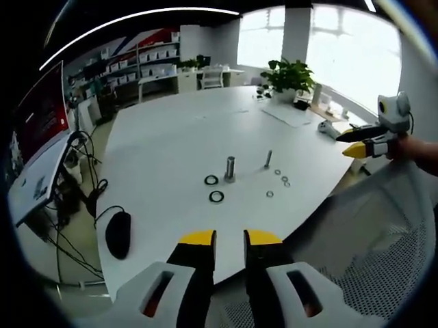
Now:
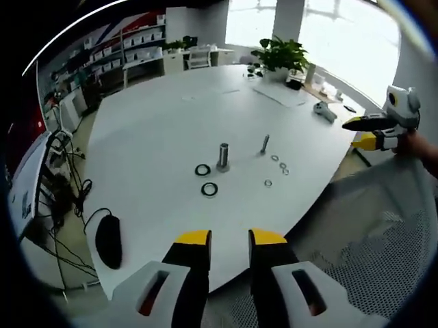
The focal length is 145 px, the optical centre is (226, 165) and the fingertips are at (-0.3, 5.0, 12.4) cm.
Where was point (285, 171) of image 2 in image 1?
[286, 184]
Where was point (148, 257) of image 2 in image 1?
[154, 255]
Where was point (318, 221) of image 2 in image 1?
[317, 229]
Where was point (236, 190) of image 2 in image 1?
[241, 199]
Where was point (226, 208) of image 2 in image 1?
[231, 213]
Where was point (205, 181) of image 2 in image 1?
[213, 189]
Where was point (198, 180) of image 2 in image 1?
[207, 189]
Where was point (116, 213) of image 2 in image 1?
[127, 210]
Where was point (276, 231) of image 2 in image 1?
[271, 231]
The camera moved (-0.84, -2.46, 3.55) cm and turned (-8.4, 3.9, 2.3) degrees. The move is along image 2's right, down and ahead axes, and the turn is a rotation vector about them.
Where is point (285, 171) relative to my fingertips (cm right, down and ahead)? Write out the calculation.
Same point in image 1: (286, 184)
Lens distortion: too large to triangulate
Depth ≈ 33.9 cm
Right of the camera ≈ 14.6 cm
Down from the camera ≈ 1.6 cm
Offset = (right, down, depth) − fingertips = (14.6, 1.6, 33.9) − (-0.3, 5.0, 12.4) = (14.9, -3.4, 21.5) cm
Between the fingers? no
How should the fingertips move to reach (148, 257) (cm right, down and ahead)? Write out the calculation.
Same point in image 1: (154, 255)
Lens distortion: too large to triangulate
Depth ≈ 19.2 cm
Right of the camera ≈ -13.9 cm
Down from the camera ≈ 16.7 cm
Offset = (right, down, depth) − fingertips = (-13.9, 16.7, 19.2) − (-0.3, 5.0, 12.4) = (-13.6, 11.7, 6.8) cm
Between the fingers? no
